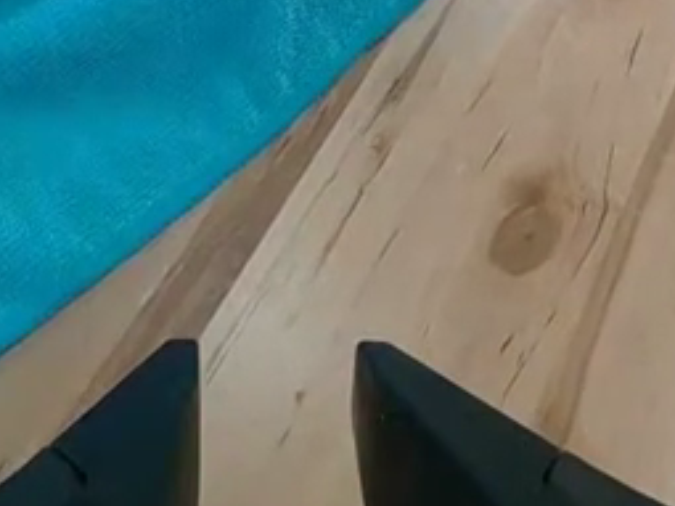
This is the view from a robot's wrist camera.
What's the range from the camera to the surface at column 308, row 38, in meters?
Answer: About 0.255m.
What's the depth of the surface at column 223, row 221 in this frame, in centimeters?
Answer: Around 24.1cm.
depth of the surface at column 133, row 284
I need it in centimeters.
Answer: It's 22.8cm away.
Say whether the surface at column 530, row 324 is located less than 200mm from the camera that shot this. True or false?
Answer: false
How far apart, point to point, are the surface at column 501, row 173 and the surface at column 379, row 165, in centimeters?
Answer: Best guess: 3.9cm.
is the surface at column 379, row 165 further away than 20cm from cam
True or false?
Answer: true
